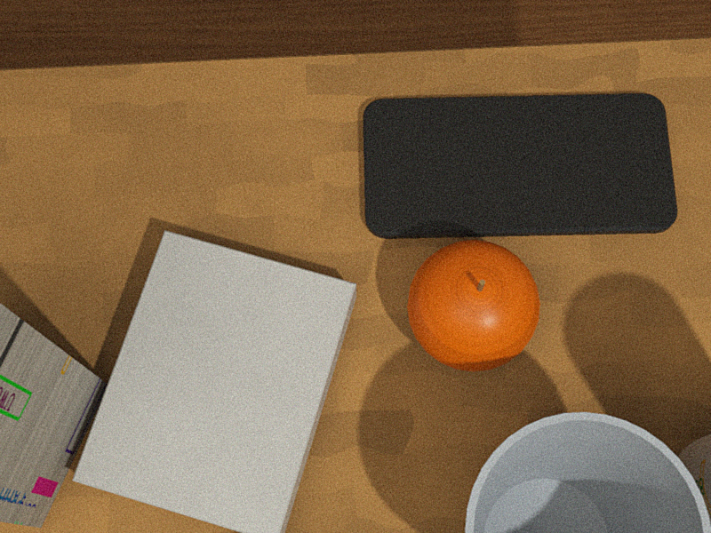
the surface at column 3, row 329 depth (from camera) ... 14 in
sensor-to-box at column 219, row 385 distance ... 18 in
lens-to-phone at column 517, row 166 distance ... 20 in
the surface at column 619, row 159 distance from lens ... 20 in
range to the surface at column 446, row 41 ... 57 in
